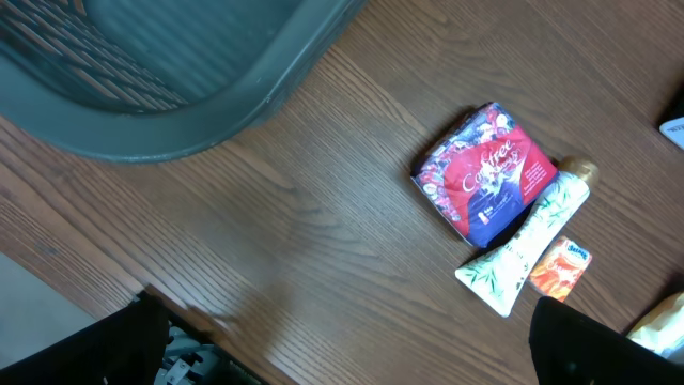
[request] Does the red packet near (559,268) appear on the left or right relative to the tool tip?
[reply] My answer: right.
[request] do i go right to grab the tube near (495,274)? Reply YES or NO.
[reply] YES.
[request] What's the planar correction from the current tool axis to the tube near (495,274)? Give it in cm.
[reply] Go 17.7 centimeters right and 19.1 centimeters down.
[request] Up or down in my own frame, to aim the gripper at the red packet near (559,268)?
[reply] It's down.
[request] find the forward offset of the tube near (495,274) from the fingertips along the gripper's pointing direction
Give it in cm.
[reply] Approx. 25.1 centimeters.
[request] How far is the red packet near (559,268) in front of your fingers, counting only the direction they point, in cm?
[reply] 27.2 centimeters in the pointing direction.
